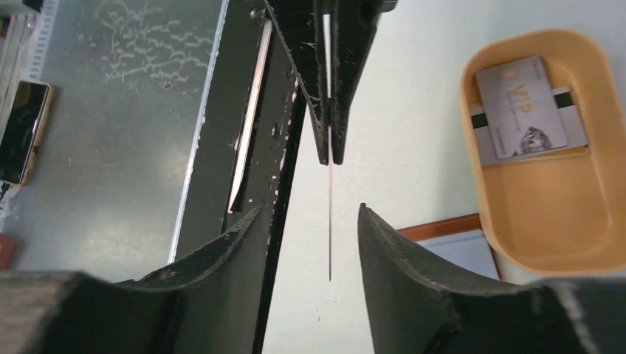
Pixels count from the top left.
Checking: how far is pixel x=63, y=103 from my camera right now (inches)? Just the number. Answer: 19.2
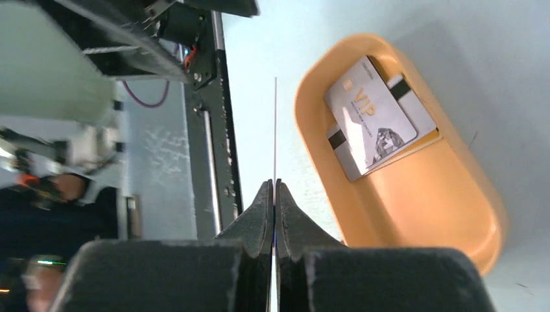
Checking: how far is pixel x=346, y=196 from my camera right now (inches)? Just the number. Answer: 9.5
